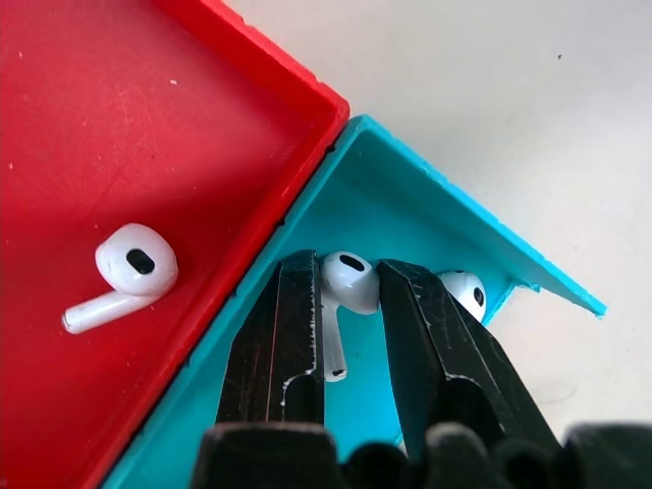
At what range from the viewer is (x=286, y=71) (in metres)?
0.07

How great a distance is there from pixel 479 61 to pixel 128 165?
0.09 meters

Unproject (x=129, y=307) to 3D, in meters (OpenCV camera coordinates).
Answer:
(-0.045, 0.014, 0.095)

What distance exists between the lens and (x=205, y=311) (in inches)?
3.21

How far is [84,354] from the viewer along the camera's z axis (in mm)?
102

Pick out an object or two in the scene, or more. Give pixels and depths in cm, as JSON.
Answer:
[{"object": "tray", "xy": [428, 219], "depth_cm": 11.1}, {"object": "earbuds", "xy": [350, 281], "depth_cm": 9.4}]

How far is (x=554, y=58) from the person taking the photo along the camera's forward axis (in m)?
0.11

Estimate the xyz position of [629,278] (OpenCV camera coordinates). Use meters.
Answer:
(0.099, 0.010, 0.129)

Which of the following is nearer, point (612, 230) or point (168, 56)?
point (168, 56)

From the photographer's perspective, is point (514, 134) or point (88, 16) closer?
point (88, 16)

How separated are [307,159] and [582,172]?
0.09 m

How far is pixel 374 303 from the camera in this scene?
98 millimetres

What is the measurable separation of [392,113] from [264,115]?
34mm

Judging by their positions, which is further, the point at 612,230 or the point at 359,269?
the point at 612,230

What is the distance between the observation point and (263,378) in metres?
0.06

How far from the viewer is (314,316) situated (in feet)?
0.23

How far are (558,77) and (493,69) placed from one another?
0.81 inches

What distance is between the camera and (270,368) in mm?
61
